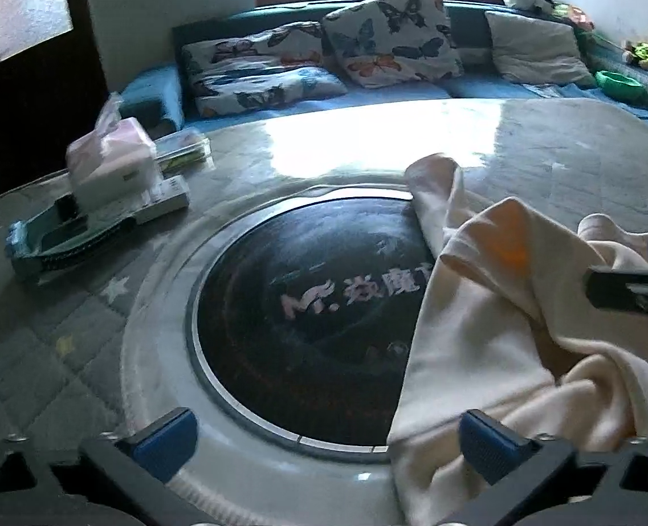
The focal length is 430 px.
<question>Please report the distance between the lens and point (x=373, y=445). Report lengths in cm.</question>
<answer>18.6</answer>
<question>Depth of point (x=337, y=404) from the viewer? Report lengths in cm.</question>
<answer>20.6</answer>
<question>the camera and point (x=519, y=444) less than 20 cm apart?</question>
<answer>Yep.</answer>
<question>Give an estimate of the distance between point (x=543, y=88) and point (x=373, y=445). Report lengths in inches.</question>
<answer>83.9</answer>
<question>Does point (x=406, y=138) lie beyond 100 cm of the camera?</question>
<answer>Nope.</answer>
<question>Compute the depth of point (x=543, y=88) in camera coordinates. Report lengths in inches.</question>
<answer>69.4</answer>
